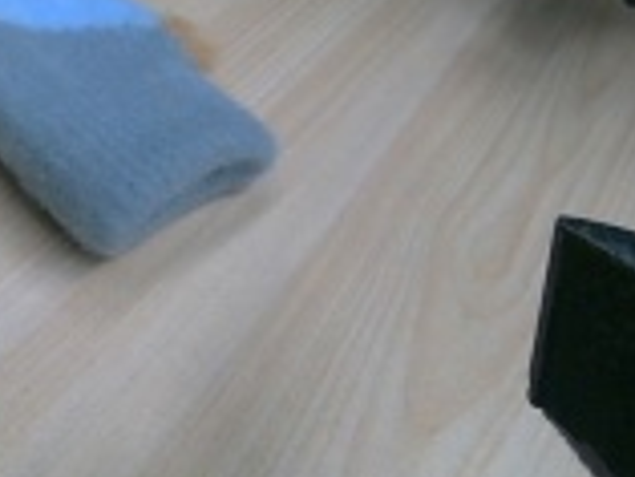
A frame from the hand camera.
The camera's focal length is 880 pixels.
distance from camera to the spot at pixel (236,260):
182 mm
closer to viewer the spot at pixel (103,212) vs the spot at pixel (608,264):
The spot at pixel (608,264)
est. distance the spot at pixel (232,66) to the spot at pixel (46,264):
87 mm
the spot at pixel (46,264) depth from viewpoint:
159 mm
the spot at pixel (232,66) distance from lens:
225 mm
